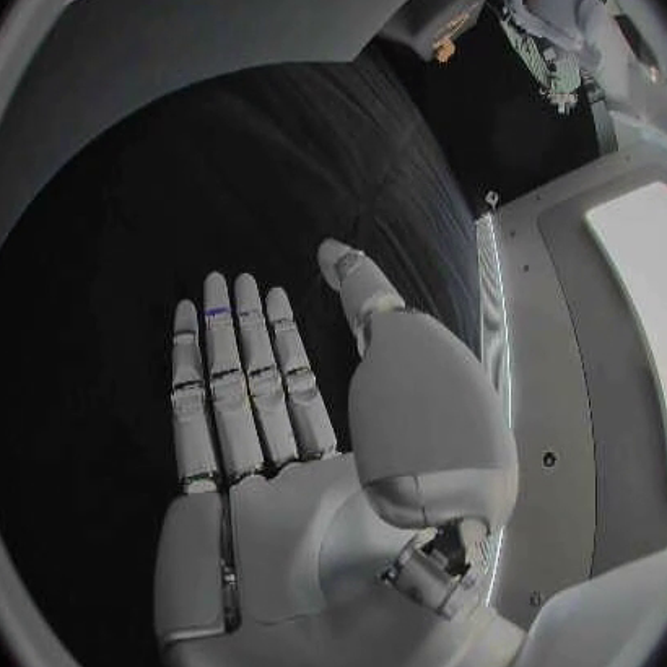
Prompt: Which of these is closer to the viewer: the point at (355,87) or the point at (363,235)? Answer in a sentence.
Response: Looking at the point at (355,87) and the point at (363,235), what sits nearer the lens is the point at (363,235).

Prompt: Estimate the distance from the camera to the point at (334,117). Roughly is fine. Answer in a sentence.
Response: Relative to the camera, the point at (334,117) sits at a depth of 885 mm.

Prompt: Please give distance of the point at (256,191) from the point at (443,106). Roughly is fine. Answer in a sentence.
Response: From the point at (256,191) to the point at (443,106) it is 2537 mm.

